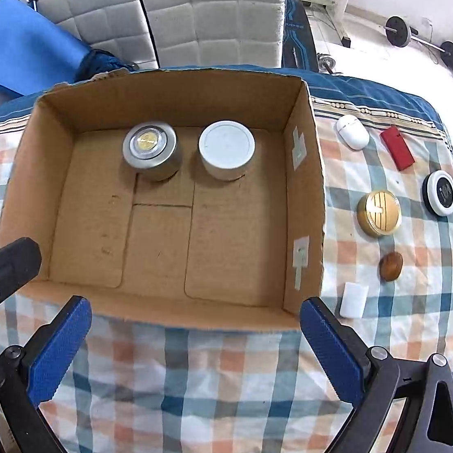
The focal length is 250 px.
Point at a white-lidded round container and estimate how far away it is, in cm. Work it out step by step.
Pixel: (226, 145)
Edge pixels: (199, 137), (250, 161)
Size in the image = √((250 - 199)² + (161 - 137)²) = 56 px
Physical size ≈ 6.6 cm
Depth = focal length · physical size / size in the image = 250 · 6.6 / 56 = 29.5 cm
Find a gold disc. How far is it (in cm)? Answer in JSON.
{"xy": [378, 213], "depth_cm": 26.3}
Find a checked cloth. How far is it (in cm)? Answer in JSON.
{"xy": [180, 381], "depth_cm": 27.4}
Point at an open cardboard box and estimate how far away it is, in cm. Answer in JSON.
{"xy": [25, 177], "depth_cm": 26.0}
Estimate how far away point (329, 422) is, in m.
0.234
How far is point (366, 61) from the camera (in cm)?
112.3
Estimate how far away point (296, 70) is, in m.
0.334
